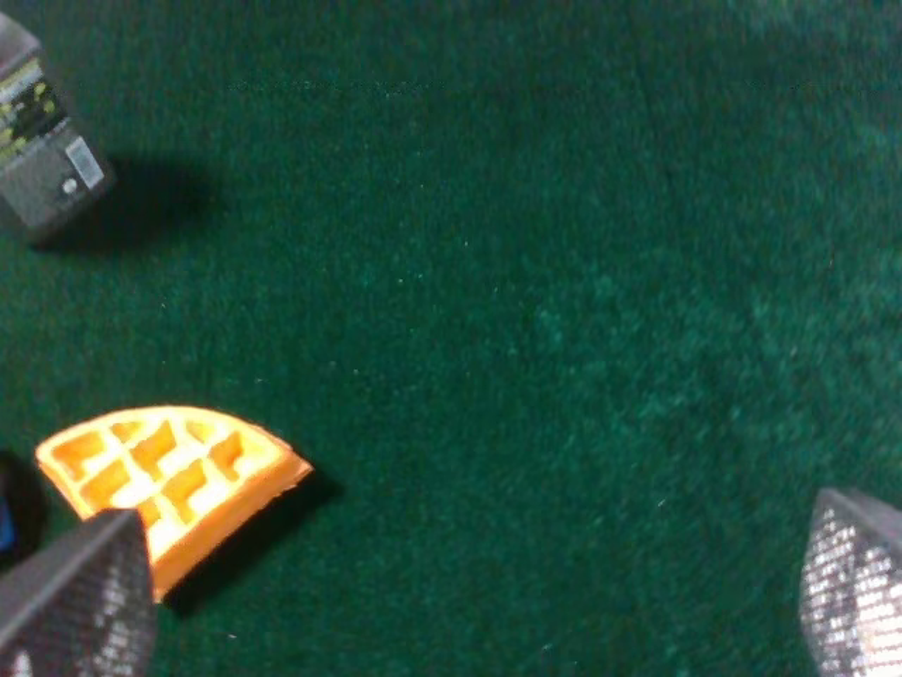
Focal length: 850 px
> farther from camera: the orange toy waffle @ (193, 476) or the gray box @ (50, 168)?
The gray box
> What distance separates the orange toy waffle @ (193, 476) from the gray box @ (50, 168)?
About 181 mm
